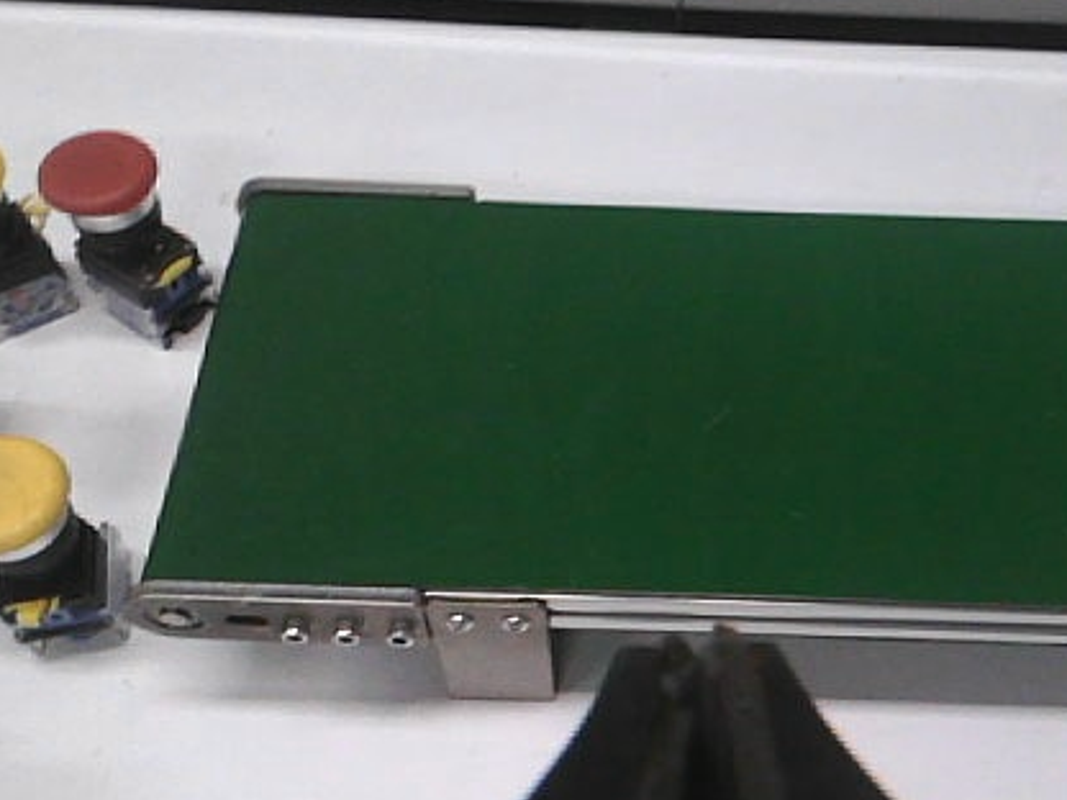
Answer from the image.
Prompt: If this photo were cut into a left photo and a right photo, which one, right or left, would the red button @ (96, 173) mostly fit into?
A) left B) right
Response: A) left

Prompt: In which direction, right or left, would the yellow button @ (1, 493) travel across the frame if it were taken away from the middle?
A) right B) left
Response: B) left

Prompt: Which way should a virtual pan shift the view, right or left, so that the red button @ (96, 173) drifts toward the centre?
A) left B) right
Response: A) left

